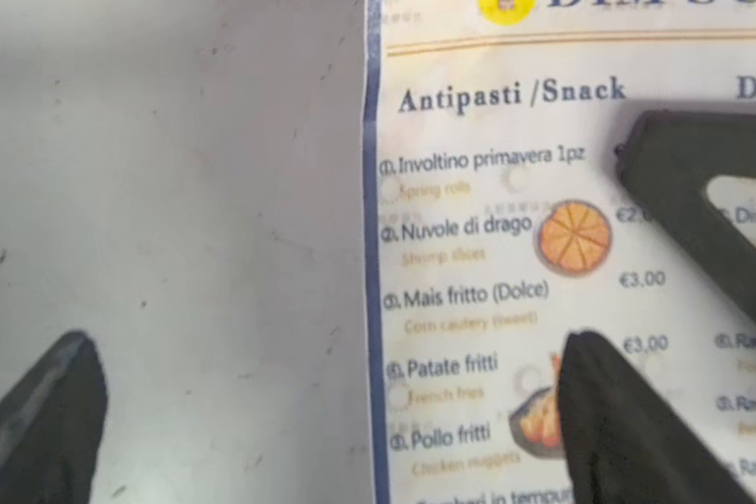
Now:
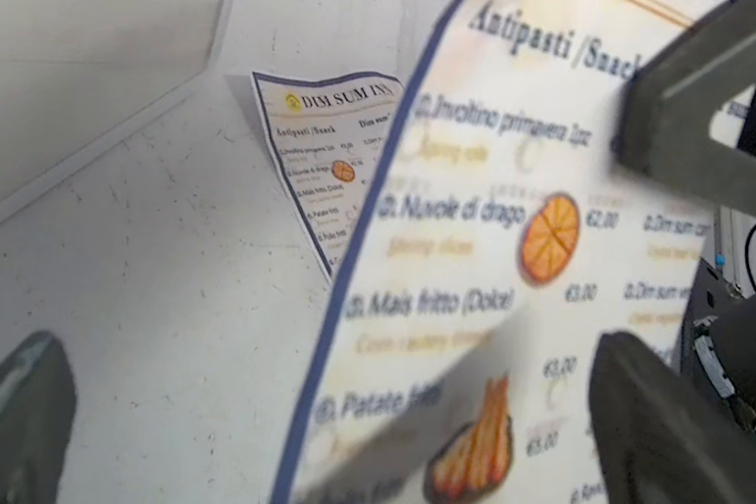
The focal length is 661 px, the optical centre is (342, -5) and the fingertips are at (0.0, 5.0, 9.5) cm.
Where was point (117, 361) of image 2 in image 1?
[278, 173]
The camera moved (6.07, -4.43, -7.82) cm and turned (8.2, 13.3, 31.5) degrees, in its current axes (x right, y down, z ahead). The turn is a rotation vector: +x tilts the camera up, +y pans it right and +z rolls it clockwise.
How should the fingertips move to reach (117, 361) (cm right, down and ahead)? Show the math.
In image 1: (278, 173)
Lens distortion: small
Without the rotation = (278, 173) rotated by (-8.2, -13.3, -31.5) degrees = (258, 334)
Parallax in x = 258 - 117 = 141 px
Pixels from centre = 258 - 342 = -84 px
Depth = (focal length · move right - pixels from centre · move ahead) / parallax = (661 · 6.07 - (-84) · (-7.82)) / 141 = (4012.27 - 656.88) / 141 = 3355.39 / 141 = 23.8 cm
Right of the camera ≈ -8.1 cm
Down from the camera ≈ 12.3 cm
From the fingertips = (right, down, depth) - fingertips = (-8.1, 12.3, 23.8) - (0.0, 5.0, 9.5) = (-8.1, 7.3, 14.3) cm
If I closed now, would that point be between the fingertips? no
